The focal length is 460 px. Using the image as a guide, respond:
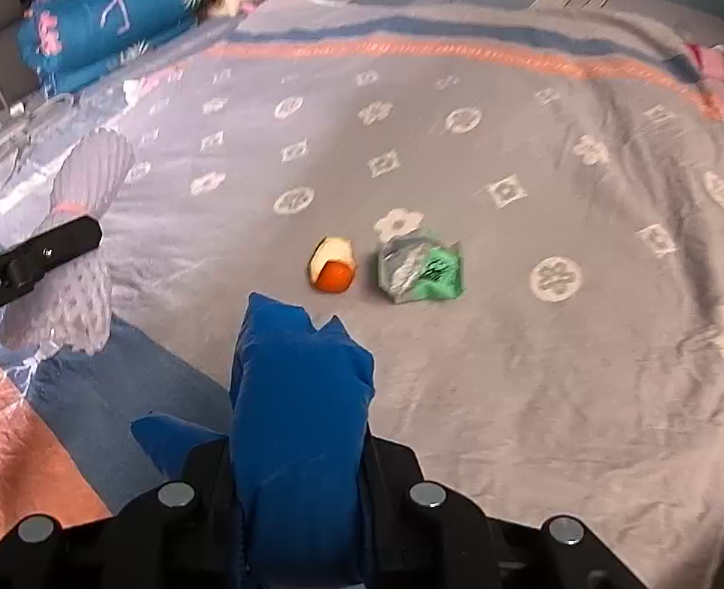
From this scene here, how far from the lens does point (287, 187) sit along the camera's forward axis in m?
0.527

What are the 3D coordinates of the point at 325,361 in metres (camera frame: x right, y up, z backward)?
(-0.009, -0.016, -0.110)

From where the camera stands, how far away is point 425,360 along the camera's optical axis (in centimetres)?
33.5

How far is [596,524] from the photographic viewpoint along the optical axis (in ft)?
0.731

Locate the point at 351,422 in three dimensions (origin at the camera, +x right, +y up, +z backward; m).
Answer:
(-0.002, -0.027, -0.097)

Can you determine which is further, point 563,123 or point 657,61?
point 657,61

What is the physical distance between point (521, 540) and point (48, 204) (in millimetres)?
828

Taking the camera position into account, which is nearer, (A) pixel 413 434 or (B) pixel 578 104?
(A) pixel 413 434

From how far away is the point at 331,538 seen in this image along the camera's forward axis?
8.1 cm

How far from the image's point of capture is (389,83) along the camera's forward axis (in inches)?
25.18

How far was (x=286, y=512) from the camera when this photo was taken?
82 mm

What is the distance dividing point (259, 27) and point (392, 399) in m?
0.993

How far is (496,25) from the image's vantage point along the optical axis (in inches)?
27.49

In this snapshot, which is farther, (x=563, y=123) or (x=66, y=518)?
(x=563, y=123)

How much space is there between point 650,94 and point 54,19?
1.496m

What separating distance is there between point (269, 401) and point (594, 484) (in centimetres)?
23.7

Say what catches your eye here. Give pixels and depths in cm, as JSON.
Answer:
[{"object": "grey patterned bedspread", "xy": [524, 403], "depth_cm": 29.4}, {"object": "orange peel", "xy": [334, 265], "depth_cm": 37.9}, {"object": "crumpled blue bag", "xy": [299, 425], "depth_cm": 9.5}, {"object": "green-and-silver wrapper", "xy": [419, 271], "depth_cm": 36.1}]

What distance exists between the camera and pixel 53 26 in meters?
0.982
